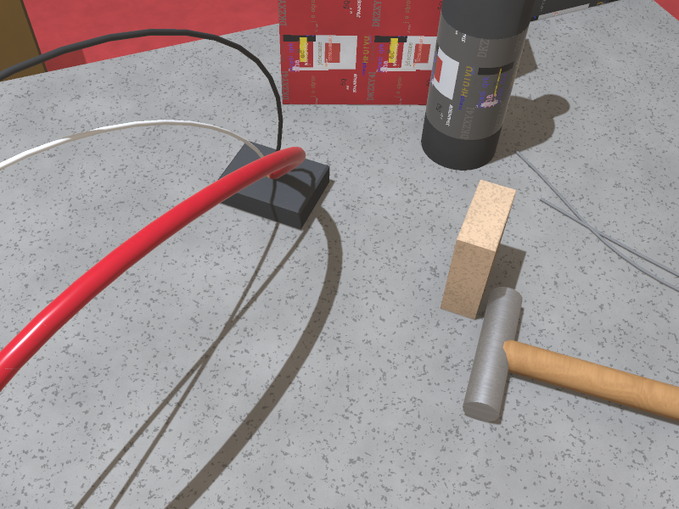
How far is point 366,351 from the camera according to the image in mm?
577

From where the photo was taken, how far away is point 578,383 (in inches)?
21.36

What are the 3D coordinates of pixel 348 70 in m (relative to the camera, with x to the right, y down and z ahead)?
(0.009, -0.187, 0.734)

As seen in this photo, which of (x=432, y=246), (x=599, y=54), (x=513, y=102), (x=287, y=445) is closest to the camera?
(x=287, y=445)

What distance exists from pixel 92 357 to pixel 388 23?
407mm

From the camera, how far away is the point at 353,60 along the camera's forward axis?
2.376ft

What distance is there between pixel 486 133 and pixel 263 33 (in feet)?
1.043

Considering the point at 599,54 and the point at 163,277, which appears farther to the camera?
the point at 599,54

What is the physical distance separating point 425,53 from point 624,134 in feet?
0.742

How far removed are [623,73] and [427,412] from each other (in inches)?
19.47

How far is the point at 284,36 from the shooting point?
700 mm

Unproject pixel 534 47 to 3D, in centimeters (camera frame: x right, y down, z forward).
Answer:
(22.8, -24.2, 84.3)

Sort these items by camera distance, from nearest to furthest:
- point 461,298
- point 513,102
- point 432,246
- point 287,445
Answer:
point 287,445 < point 461,298 < point 432,246 < point 513,102

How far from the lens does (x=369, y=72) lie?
73.6cm

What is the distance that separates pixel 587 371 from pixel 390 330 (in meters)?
0.155

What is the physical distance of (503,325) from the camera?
56.5 centimetres

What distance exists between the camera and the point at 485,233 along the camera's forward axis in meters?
0.538

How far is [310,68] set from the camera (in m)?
0.730

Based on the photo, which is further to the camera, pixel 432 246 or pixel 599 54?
pixel 599 54

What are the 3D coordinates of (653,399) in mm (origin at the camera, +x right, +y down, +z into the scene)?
(232, 107, 532)

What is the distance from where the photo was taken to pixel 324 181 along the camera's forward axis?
0.676 meters

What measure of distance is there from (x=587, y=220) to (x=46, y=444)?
49.9cm

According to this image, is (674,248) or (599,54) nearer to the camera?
(674,248)
